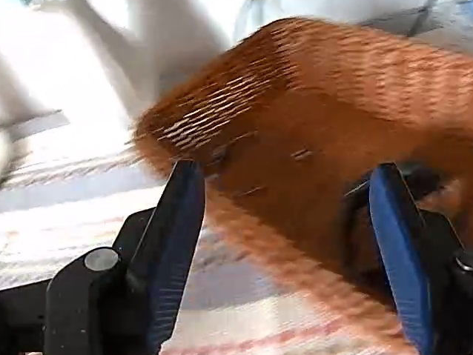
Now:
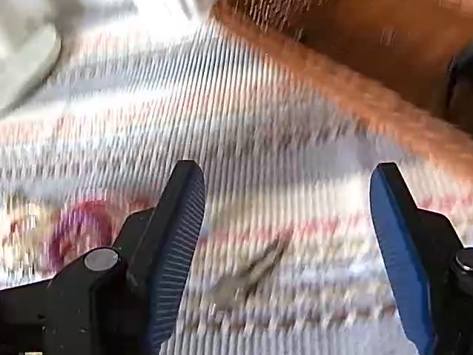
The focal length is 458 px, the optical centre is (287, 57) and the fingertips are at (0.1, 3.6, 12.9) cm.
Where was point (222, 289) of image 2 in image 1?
out of view
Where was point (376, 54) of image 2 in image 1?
[293, 174]
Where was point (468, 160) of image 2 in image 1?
[349, 311]
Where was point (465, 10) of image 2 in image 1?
[387, 117]
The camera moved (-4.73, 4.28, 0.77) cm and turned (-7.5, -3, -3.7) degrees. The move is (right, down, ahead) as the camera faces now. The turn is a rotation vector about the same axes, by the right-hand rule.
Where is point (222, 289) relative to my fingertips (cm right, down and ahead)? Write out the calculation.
In image 1: out of view, so can't triangulate
Estimated depth ≈ 22.2 cm
Right of the camera ≈ -3.5 cm
Down from the camera ≈ 12.5 cm
Offset = (right, down, depth) − fingertips = (-3.5, 12.5, 22.2) − (0.1, 3.6, 12.9) = (-3.6, 8.9, 9.3) cm
Between the fingers? no
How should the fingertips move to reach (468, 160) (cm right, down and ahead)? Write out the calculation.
In image 1: (349, 311)
Lens distortion: too large to triangulate
Estimated depth ≈ 17.6 cm
Right of the camera ≈ 7.5 cm
Down from the camera ≈ 4.3 cm
Offset = (right, down, depth) − fingertips = (7.5, 4.3, 17.6) − (0.1, 3.6, 12.9) = (7.4, 0.7, 4.7) cm
Between the fingers? no
